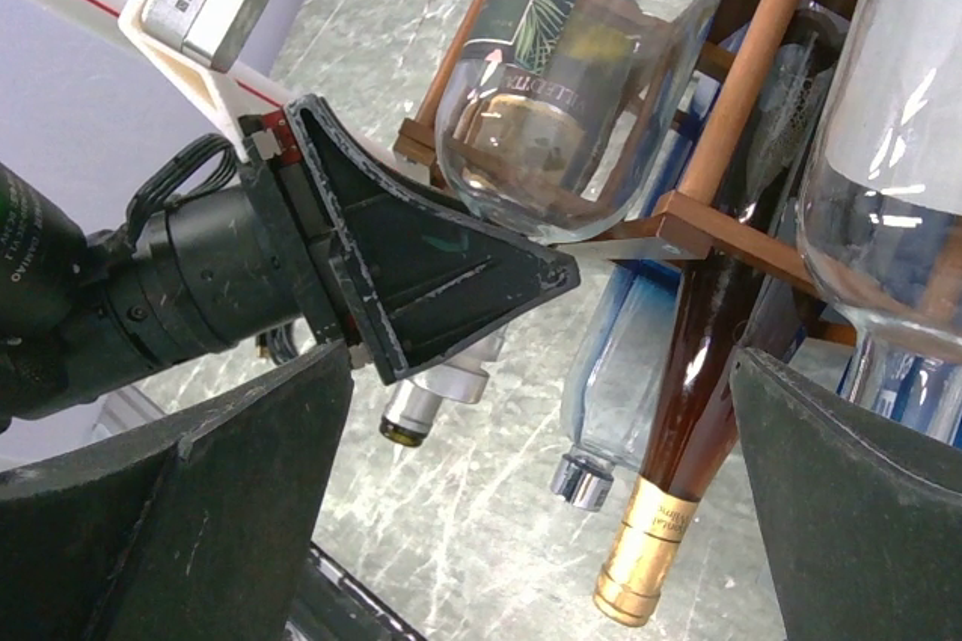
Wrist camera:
One statement says the dark bottle at [695, 429] is right of the image centre; another says it is left. Which should be rejected, the second or the first?
the second
Which side should I shove the brown wooden wine rack at [686, 230] from, right or left, so it slides out of the frame across the more distant side edge?
right
Pushing the dark bottle at [695, 429] leftward: does that bring it nearer the image centre?
yes
